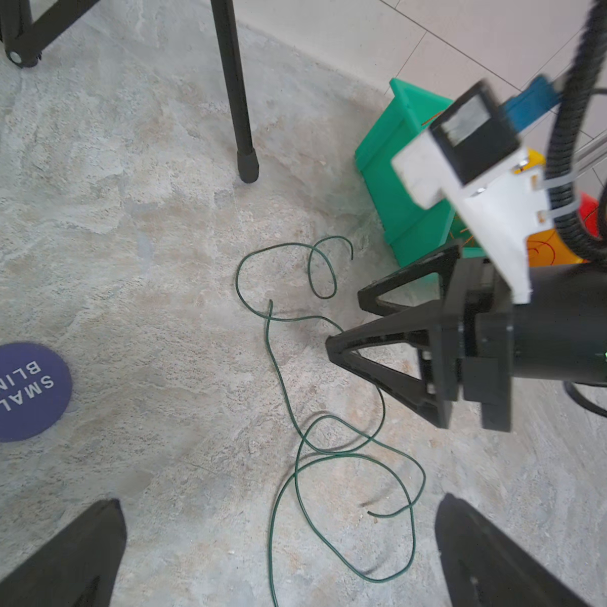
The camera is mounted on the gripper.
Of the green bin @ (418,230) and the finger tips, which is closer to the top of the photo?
the green bin @ (418,230)
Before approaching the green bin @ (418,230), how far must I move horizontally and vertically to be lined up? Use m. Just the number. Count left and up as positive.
[-0.130, 0.012]
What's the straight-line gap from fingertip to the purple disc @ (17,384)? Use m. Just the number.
0.157
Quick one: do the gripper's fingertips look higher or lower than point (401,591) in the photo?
higher
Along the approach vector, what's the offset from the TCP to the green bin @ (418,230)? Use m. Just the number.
0.260
